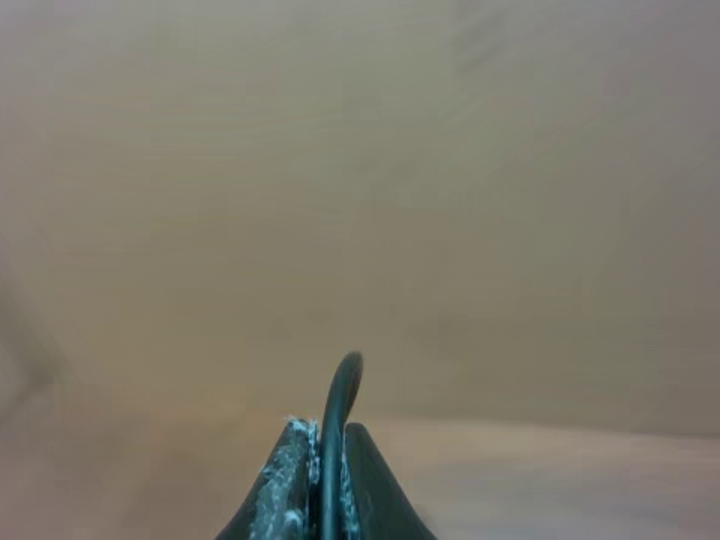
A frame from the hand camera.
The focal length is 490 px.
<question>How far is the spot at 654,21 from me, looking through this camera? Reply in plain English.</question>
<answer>The estimated depth of the spot at 654,21 from the camera is 415mm.</answer>
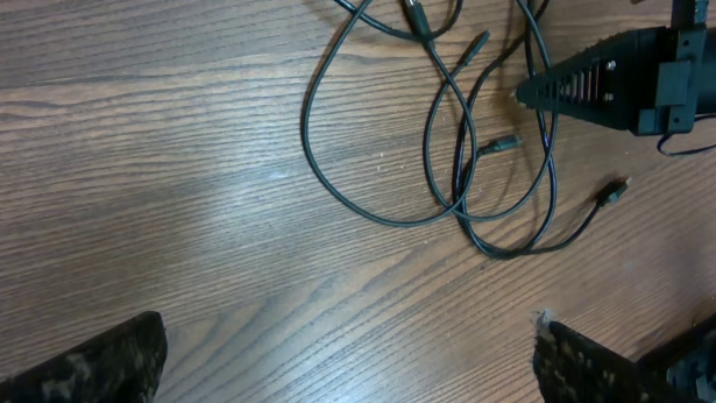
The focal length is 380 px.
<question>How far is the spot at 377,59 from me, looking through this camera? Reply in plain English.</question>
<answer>The estimated depth of the spot at 377,59 from the camera is 291mm.</answer>
